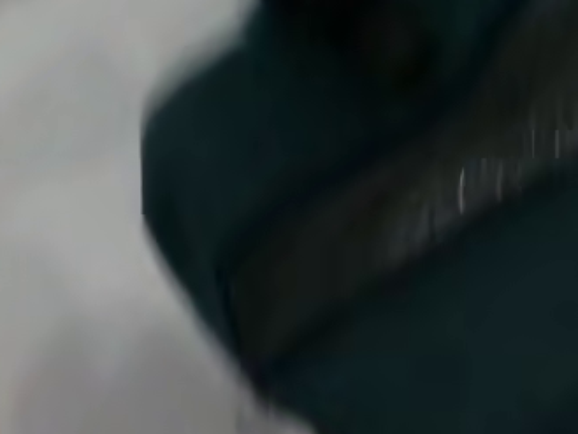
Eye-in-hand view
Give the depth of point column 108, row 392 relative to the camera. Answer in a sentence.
I'd say 0.527 metres.
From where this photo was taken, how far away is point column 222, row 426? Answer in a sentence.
Point column 222, row 426 sits about 0.486 metres away.
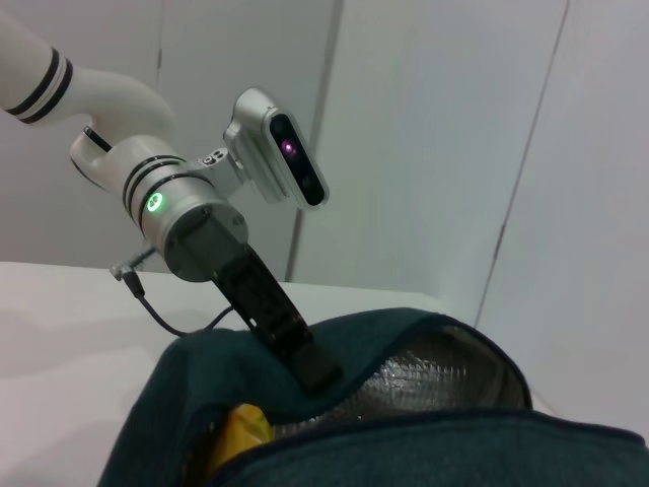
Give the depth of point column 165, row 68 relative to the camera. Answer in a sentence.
I'd say 1.416 metres.
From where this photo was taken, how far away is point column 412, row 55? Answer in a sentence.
Point column 412, row 55 sits about 1.006 metres away.
